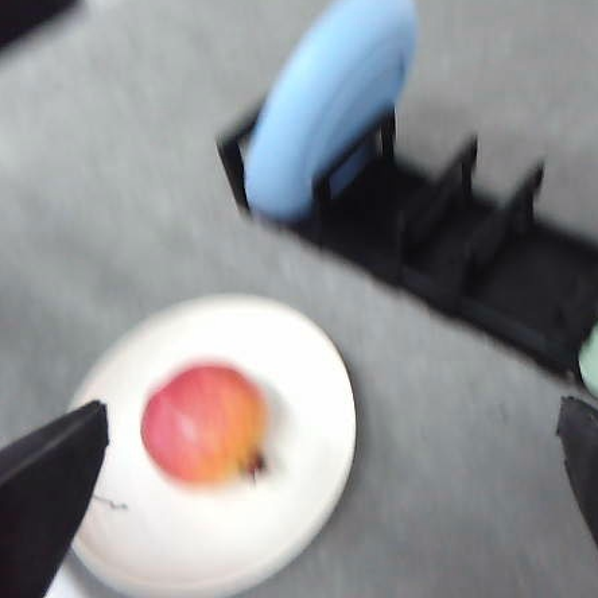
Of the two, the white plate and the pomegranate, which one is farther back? The white plate
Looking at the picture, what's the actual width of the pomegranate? 2.9 inches
